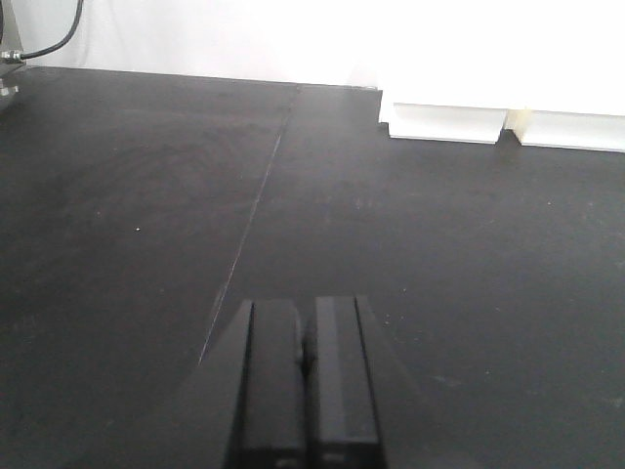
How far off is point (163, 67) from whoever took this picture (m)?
approximately 0.803 m
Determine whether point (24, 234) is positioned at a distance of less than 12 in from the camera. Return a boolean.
false
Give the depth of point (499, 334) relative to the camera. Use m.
approximately 0.327 m
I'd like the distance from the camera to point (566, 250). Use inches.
approximately 16.2 in
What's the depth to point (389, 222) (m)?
approximately 0.438 m
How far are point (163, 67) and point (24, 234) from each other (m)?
approximately 0.473 m
